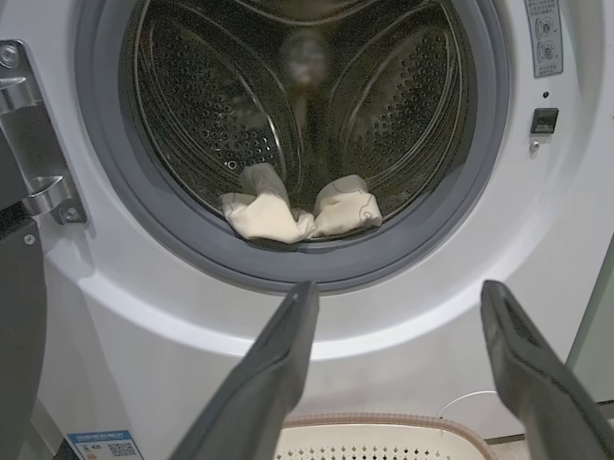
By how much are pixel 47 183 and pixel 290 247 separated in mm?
216

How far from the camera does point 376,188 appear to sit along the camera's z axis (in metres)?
0.479

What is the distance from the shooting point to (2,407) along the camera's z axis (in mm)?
338

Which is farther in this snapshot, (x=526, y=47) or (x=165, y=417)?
(x=165, y=417)

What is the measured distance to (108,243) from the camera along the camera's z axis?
40.8cm

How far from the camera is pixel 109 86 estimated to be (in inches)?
13.18

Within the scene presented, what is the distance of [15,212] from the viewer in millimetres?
339

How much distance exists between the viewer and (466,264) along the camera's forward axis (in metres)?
0.415

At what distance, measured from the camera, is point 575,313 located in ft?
1.408

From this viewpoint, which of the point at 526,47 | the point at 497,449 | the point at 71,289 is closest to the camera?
the point at 526,47

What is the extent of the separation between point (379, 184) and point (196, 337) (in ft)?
0.818

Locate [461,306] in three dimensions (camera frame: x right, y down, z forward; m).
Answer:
(0.163, 0.083, 0.427)

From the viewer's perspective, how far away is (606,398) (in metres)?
0.522

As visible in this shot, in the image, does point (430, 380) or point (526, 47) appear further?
point (430, 380)

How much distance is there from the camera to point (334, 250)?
1.521ft

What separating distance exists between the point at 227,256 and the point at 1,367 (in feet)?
0.600

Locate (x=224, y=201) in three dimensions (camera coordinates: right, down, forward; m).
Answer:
(-0.088, -0.030, 0.486)

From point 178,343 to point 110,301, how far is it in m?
0.074

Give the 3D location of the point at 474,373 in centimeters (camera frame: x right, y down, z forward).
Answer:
(20.0, 17.6, 47.9)

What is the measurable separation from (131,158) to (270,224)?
0.146 metres

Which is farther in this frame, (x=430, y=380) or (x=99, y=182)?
(x=430, y=380)

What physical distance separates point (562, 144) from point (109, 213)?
1.307 ft

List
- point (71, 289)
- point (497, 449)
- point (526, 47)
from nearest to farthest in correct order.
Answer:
point (526, 47), point (71, 289), point (497, 449)
